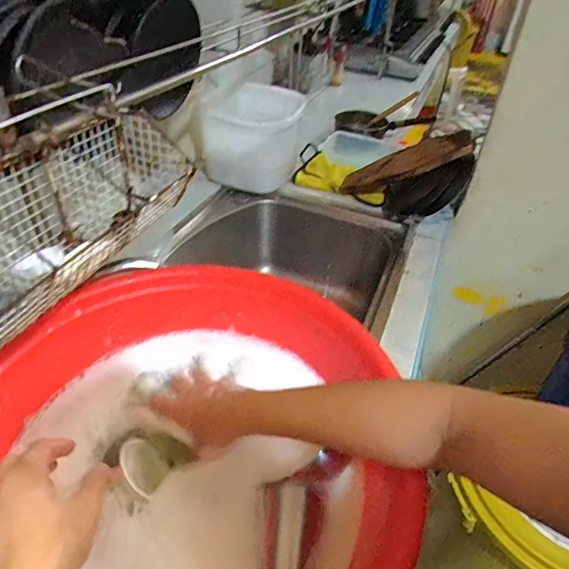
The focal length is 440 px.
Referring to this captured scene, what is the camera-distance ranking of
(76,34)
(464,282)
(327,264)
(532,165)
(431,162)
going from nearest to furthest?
1. (76,34)
2. (532,165)
3. (431,162)
4. (327,264)
5. (464,282)

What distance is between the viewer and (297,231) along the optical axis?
1.08m

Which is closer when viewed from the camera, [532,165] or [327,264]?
[532,165]

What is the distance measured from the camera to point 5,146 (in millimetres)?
439

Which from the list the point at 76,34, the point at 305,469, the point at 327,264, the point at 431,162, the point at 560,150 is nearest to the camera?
the point at 305,469

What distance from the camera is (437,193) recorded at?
1.04 m

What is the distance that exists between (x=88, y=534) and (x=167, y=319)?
1.073 ft

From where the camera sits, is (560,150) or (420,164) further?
(420,164)

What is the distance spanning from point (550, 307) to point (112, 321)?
1.00 m

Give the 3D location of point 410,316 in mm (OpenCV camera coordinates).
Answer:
(216, 55, 752)

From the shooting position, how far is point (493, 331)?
1160 mm

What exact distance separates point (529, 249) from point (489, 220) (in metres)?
0.20

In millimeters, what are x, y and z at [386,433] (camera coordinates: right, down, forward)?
(82, 120, 354)

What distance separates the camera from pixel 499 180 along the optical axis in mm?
958

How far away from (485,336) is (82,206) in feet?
3.44

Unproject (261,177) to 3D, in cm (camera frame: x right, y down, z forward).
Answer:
(-5.4, -25.2, 103.3)

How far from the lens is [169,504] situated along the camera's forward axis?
1.456ft

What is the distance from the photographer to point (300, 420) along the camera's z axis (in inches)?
15.89

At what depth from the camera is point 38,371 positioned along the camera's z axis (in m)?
0.49

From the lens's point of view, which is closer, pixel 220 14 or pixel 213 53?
pixel 213 53

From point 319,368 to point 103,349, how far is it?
273 mm

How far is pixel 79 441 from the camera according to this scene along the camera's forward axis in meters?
0.48

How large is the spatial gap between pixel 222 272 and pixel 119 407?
0.20 meters
